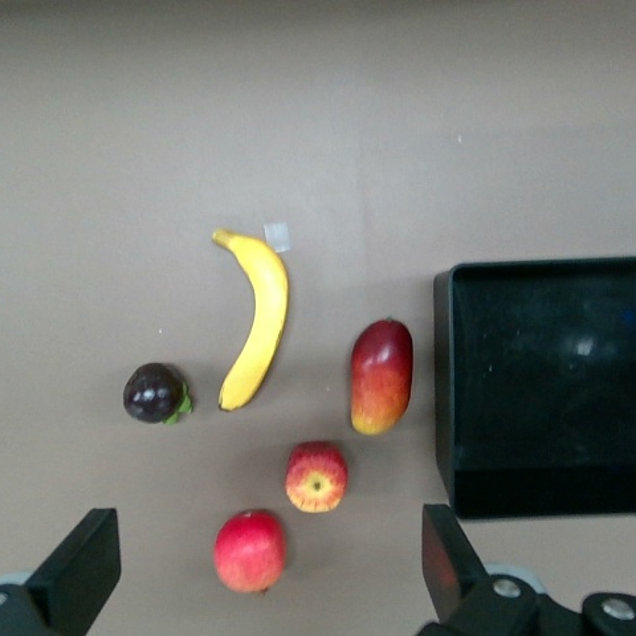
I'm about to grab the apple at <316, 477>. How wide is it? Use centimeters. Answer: I'd estimate 6.3 centimeters.
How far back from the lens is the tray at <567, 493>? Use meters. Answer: Looks like 0.508 meters.
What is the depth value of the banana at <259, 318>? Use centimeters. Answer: Roughly 52.5 centimeters from the viewpoint.
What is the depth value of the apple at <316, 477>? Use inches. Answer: Estimated at 20.2 inches.
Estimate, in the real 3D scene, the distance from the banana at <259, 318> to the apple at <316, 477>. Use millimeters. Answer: I get 170 millimeters.
